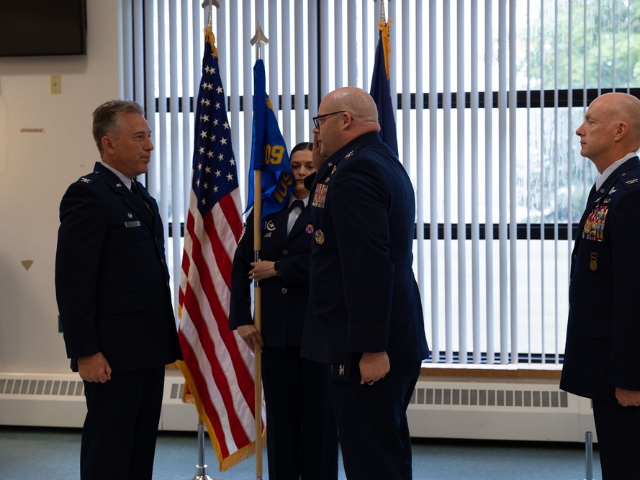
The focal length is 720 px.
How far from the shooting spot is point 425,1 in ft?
13.7

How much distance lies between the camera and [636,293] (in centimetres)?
205

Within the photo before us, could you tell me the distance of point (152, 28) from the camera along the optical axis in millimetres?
4443

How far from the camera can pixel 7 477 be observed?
143 inches

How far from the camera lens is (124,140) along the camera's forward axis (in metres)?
2.68

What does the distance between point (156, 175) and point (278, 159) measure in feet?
4.86

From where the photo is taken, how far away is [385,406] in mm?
2161

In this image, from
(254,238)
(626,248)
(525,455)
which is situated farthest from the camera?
(525,455)

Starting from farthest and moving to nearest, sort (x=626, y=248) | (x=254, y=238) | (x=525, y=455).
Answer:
(x=525, y=455) > (x=254, y=238) > (x=626, y=248)

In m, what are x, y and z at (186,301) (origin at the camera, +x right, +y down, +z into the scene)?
(-0.62, 0.28, 3.36)

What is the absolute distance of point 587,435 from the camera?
3.18 metres

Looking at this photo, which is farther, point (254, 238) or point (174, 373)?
point (174, 373)

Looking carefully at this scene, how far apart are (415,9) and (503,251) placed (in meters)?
1.49

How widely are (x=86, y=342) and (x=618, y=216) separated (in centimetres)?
175

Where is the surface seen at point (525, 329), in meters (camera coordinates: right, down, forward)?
(1.19, 0.52, 4.17)

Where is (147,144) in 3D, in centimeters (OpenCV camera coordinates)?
(-65, -36, 274)

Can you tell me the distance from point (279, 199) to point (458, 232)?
1404mm

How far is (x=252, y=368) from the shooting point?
135 inches

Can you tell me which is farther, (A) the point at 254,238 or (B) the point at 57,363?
(B) the point at 57,363

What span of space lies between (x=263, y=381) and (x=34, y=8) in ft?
9.39

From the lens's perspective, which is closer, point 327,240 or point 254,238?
point 327,240

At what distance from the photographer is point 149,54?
4439mm

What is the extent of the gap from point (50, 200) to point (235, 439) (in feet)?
6.78
